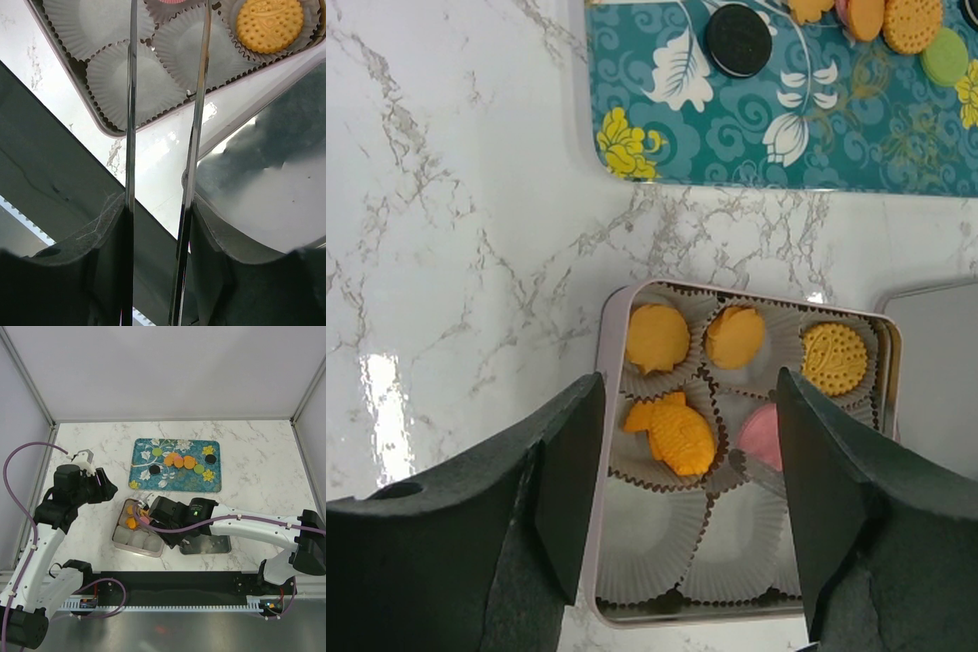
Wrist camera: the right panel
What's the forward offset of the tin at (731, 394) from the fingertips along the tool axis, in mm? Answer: 98 millimetres
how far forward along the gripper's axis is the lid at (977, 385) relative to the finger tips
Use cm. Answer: 15.9 centimetres
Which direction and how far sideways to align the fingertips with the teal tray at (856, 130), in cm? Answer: Right 12.2 centimetres
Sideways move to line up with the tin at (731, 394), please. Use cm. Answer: Right 2.5 centimetres
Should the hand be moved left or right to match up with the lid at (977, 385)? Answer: Right
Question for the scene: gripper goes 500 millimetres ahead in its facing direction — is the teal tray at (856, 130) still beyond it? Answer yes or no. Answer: No
